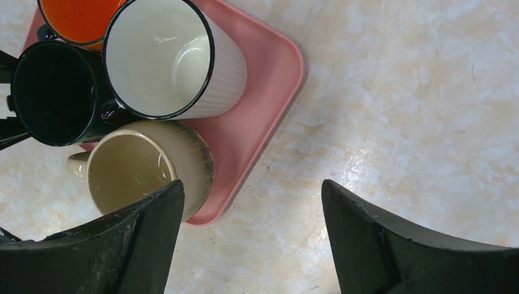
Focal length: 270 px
**Determine whether the speckled beige mug located at (172, 149) or the orange mug located at (78, 18) is closer to the gripper's fingertip.**
speckled beige mug

**How far is the pink tray located at (237, 133) from me, looking through this camera in inches? Round it. Number only.**
11

**How far is the dark green-black mug located at (62, 102) displaced sideways from the gripper fingers in inches? Round it.**
left: 7

**Left of the end effector or right of it, where's the pink tray located at (237, 133)?**
left

**Guess how far the dark green-black mug located at (62, 102) is from the lens. Report lengths in inches. Round it. Number only.**
10

